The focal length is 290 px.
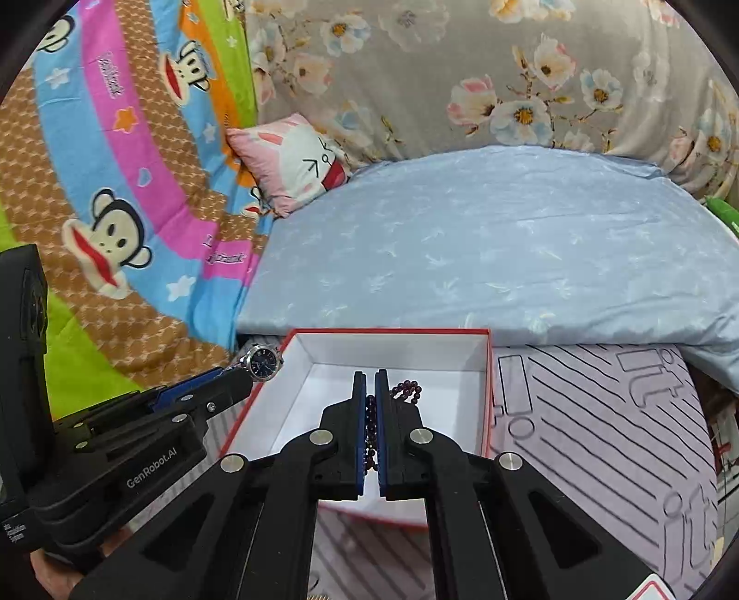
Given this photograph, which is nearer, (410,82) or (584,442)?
(584,442)

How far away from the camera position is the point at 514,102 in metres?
0.653

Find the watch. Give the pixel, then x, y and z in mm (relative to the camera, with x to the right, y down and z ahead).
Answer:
(264, 363), at (-65, 32, 166)

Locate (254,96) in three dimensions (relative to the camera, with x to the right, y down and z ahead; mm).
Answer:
(-399, -736, 717)

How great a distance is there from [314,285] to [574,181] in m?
0.723

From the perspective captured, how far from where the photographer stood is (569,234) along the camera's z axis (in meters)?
0.394

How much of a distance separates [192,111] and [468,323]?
2.590 feet

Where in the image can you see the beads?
[407, 390]

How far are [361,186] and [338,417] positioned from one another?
2.877 feet

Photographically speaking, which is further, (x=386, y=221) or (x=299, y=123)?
(x=299, y=123)

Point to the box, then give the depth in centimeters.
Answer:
[396, 332], 29.6 centimeters

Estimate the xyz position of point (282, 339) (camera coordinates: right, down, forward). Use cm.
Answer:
(-13.7, 4.5, 42.9)

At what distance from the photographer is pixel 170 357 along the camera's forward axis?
1.284 feet

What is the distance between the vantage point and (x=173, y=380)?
39.2 cm

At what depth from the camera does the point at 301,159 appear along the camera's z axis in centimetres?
79.8

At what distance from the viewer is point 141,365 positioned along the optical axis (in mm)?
341

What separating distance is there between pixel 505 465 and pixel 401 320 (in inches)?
11.32

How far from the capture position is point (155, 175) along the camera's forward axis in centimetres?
43.6

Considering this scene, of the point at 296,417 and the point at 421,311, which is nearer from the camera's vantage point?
the point at 296,417

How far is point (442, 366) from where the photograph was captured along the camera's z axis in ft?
1.012
